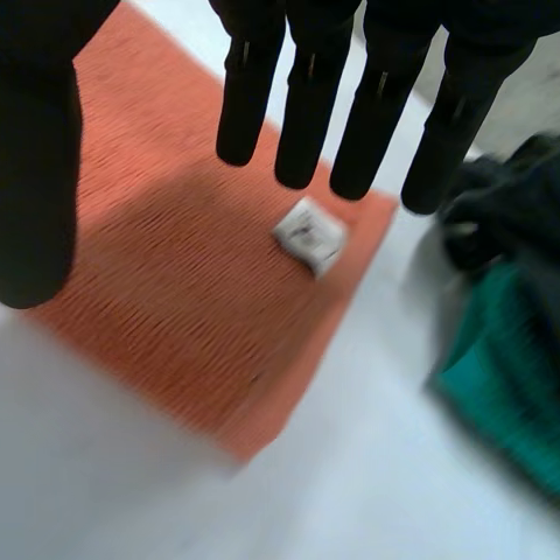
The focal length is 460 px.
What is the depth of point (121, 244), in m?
0.182
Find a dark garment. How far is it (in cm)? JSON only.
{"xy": [552, 235], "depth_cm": 18.4}
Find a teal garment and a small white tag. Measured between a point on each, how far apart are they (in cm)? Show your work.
Teal garment: pixel (530, 407), depth: about 18.2 cm
Small white tag: pixel (308, 237), depth: about 24.4 cm
Offset across the image: about 10.9 cm
Depth offset = 24.4 - 18.2 = 6.2 cm
Total distance = sqrt(offset across the image^2 + depth offset^2) = sqrt(10.9^2 + 6.2^2) = 12.5 cm
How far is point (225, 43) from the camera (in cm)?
33.4
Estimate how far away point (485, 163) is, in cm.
30.1
